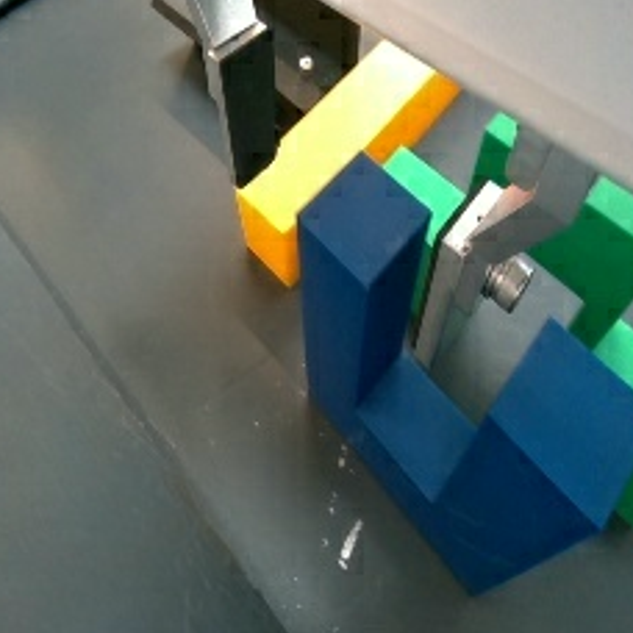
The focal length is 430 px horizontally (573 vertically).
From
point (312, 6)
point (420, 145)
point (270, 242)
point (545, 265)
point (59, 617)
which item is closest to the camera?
point (59, 617)

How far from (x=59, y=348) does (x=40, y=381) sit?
0.023 meters

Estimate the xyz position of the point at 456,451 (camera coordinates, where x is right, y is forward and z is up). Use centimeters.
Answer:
(5.5, 17.1, -4.0)

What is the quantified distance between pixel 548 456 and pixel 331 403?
107mm

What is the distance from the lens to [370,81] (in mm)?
259

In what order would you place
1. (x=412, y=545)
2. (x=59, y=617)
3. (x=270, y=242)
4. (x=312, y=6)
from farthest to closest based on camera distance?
(x=312, y=6) → (x=270, y=242) → (x=412, y=545) → (x=59, y=617)

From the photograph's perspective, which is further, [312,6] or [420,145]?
[312,6]

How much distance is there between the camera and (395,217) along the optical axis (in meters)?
0.133

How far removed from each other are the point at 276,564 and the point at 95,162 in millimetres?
234

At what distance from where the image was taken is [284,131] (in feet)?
0.958

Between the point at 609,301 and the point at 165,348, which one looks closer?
the point at 609,301

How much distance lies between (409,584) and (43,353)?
0.616 feet

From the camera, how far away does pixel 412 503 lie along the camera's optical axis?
181mm

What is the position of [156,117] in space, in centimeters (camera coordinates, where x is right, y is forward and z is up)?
(-11.4, 31.0, 10.7)

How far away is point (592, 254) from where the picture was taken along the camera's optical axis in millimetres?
141

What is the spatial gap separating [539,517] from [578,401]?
0.082 ft

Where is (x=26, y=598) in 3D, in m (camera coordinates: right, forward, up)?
(-0.091, 0.131, -0.066)

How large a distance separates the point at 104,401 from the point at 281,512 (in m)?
0.093

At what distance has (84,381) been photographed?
0.207m

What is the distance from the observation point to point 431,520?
0.172m

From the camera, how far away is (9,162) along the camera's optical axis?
29.7cm

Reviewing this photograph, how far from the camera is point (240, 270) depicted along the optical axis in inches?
9.97
